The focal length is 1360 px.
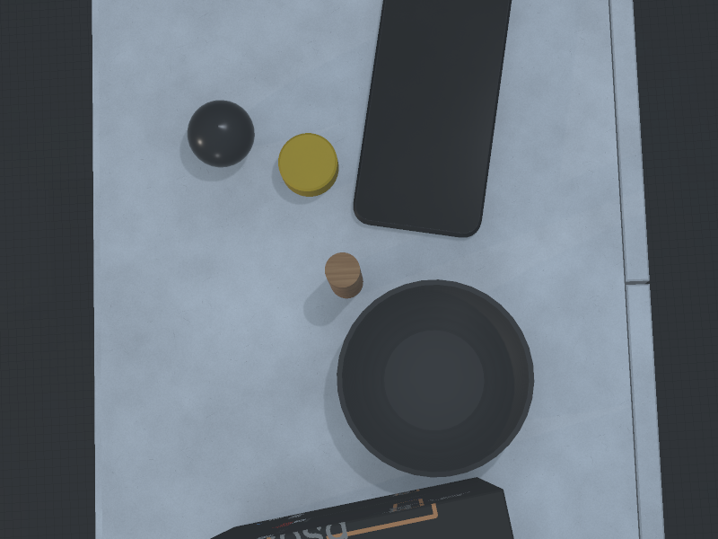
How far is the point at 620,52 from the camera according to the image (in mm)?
825

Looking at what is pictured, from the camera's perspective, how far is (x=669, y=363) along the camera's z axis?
2083 mm

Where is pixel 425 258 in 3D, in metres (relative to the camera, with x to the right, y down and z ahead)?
(0.040, -0.007, 0.813)

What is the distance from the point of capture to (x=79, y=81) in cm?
217.0

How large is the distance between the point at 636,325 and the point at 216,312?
249 mm

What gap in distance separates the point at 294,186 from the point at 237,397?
12.9 centimetres

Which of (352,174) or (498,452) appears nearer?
(498,452)

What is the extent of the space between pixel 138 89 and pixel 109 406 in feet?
0.634

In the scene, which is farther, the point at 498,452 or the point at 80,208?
the point at 80,208

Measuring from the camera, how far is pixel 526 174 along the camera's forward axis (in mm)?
817

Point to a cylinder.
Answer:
(308, 164)

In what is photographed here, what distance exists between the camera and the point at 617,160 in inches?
32.15

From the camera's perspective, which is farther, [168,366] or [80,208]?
[80,208]

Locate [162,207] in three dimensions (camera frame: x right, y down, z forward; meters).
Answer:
(-0.118, -0.038, 0.822)

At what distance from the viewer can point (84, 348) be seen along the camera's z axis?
83.30 inches

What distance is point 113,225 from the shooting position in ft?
2.697

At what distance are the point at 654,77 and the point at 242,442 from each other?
149.5cm

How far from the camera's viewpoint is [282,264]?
0.815 meters
